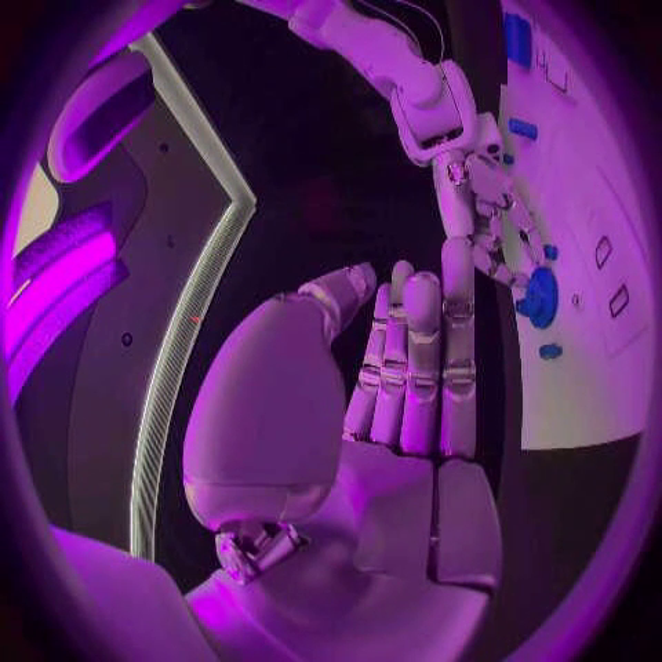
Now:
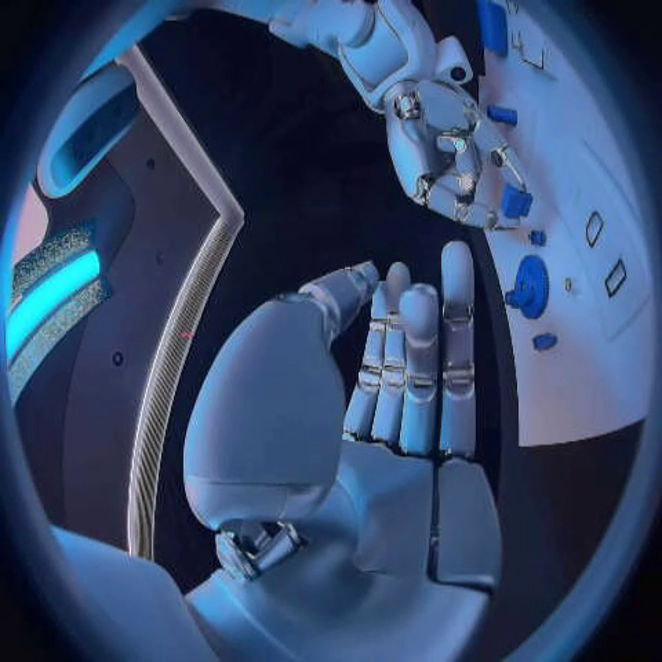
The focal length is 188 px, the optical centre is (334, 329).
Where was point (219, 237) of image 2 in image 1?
[230, 224]
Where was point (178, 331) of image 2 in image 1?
[188, 314]
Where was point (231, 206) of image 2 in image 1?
[243, 192]
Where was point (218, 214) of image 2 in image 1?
[230, 200]
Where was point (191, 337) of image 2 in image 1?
[200, 320]
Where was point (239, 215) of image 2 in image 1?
[250, 202]
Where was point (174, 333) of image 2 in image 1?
[184, 315]
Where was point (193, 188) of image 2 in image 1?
[206, 173]
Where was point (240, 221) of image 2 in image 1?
[252, 208]
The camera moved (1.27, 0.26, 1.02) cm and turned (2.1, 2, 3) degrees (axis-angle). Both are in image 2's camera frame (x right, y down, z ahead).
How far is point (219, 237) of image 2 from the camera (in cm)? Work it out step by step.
Match in image 1: (230, 224)
Lens distortion: too large to triangulate
Depth ≈ 158.8 cm
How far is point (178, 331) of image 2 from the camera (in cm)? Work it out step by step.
Match in image 1: (188, 314)
Lens distortion: too large to triangulate
Depth ≈ 115.6 cm
